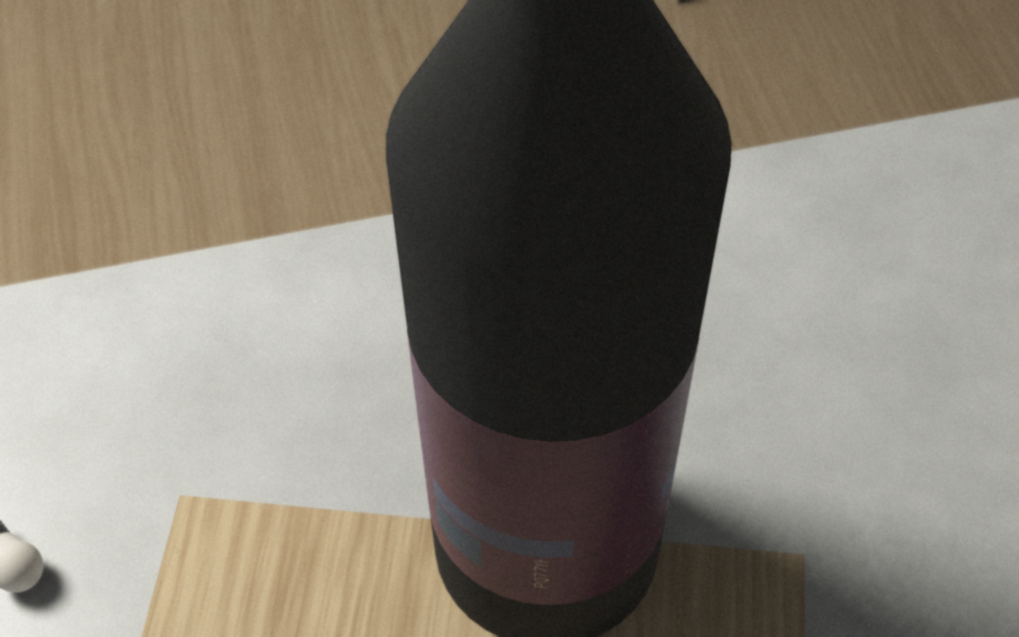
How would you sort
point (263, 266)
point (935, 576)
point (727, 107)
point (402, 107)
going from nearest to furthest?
point (402, 107)
point (935, 576)
point (263, 266)
point (727, 107)

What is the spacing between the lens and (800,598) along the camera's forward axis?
529 millimetres

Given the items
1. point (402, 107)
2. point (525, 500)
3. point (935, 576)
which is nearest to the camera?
point (402, 107)

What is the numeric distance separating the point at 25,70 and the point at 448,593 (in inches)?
56.51

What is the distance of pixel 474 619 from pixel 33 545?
17.1 centimetres

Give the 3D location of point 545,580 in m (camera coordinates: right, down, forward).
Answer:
(0.012, 0.089, 0.469)

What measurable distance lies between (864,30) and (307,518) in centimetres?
143.0

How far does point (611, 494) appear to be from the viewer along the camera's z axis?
0.426m

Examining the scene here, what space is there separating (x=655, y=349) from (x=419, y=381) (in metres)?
0.081

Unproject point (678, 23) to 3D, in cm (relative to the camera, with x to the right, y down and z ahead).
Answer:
(22.0, -38.4, 180.6)

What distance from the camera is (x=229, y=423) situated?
1.890 ft

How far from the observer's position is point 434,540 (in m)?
0.520

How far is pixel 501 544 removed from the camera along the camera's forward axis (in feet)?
1.487

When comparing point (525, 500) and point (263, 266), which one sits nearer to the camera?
point (525, 500)

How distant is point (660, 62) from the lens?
1.040ft

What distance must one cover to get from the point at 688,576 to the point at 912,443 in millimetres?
112

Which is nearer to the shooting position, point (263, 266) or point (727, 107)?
point (263, 266)

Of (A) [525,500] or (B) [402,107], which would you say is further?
(A) [525,500]

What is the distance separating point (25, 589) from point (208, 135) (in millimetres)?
1234

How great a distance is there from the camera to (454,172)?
326 mm

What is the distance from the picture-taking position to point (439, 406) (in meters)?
0.406

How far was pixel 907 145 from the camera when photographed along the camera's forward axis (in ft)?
2.164

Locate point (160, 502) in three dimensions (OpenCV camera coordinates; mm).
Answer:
(-140, 74, 555)
